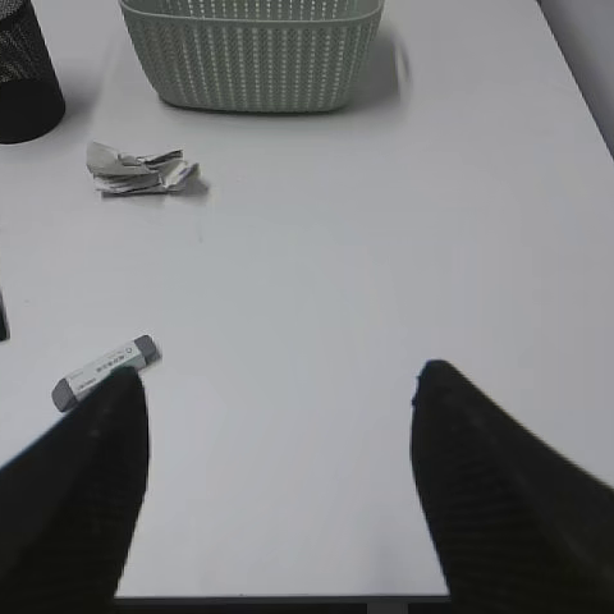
(1) In which direction and by how much should the end effector translate sideways to align with the basket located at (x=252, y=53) (centimetres)?
Solution: left: 1.6
(2) How big a vertical shift, in the end effector's frame, aims the gripper at the basket (centimetres)?
Solution: up: 3.5
(3) So how far away from us is the basket in this picture (centimetres)? Just the number.
Solution: 46.7
